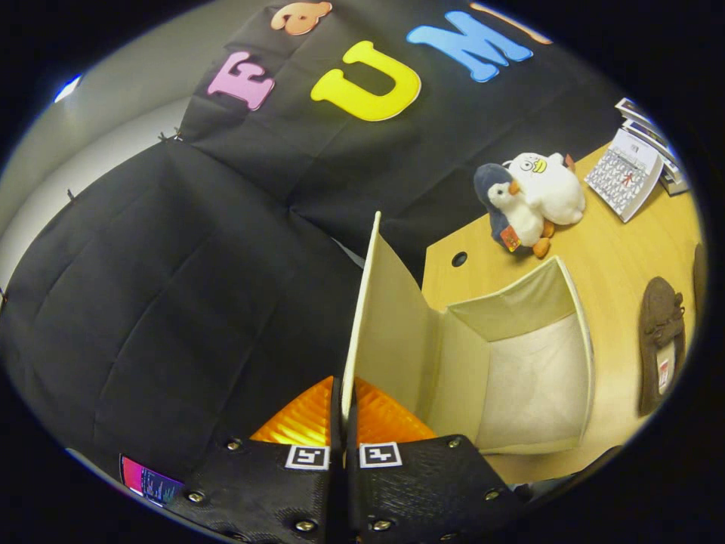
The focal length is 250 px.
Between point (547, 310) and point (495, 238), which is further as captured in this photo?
point (495, 238)

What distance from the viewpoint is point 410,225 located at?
93.8 cm

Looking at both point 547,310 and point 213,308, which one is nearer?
point 547,310

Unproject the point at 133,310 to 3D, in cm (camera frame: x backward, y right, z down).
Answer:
(-51.3, -70.8, 13.1)

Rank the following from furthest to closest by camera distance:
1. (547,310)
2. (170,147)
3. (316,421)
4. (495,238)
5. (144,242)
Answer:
1. (170,147)
2. (144,242)
3. (495,238)
4. (547,310)
5. (316,421)

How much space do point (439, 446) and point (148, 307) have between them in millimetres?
855

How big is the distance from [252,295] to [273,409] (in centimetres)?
47.4

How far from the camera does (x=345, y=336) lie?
0.949 m

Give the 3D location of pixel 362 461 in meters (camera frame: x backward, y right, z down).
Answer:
(-0.057, 0.002, 0.070)

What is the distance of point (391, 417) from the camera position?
0.300 ft

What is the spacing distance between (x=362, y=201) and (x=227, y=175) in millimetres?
605

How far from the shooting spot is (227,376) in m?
0.642

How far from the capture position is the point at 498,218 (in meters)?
0.458

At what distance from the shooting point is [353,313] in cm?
100.3

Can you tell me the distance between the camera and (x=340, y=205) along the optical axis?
3.171ft

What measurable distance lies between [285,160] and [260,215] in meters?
0.281

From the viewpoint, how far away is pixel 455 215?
0.844 m
